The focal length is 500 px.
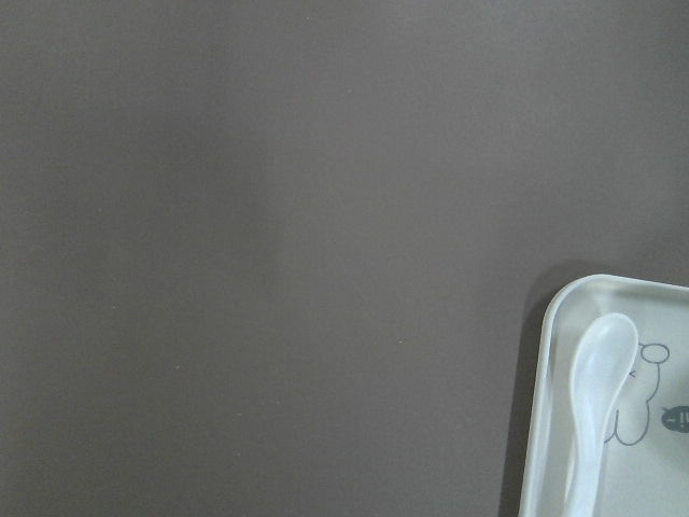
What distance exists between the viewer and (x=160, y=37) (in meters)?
0.269

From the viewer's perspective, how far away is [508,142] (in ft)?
0.969

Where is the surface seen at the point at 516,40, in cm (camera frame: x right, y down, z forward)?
(10.2, -13.2, 29.8)

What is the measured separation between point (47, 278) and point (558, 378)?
0.931 ft

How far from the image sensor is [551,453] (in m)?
0.290

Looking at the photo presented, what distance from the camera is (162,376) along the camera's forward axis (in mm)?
263

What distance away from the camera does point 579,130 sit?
302 millimetres

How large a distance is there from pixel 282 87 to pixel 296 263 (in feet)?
0.320

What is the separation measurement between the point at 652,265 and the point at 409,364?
0.164 meters

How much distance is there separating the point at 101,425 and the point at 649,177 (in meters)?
0.346

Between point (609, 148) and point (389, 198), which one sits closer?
point (389, 198)

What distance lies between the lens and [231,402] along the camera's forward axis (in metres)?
0.268

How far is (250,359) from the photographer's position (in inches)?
10.63

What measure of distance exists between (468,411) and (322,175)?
0.158 metres

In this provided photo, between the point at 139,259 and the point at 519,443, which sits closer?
the point at 139,259

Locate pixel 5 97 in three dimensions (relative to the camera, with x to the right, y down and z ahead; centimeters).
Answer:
(-17.5, -8.5, 25.7)

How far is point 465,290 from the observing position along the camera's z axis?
289mm

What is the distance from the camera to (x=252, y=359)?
27.0 centimetres

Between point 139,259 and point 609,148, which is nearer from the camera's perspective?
point 139,259

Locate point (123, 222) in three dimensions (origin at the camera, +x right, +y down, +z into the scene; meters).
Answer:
(-0.116, -0.021, 0.263)

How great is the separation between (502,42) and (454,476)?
0.254 meters
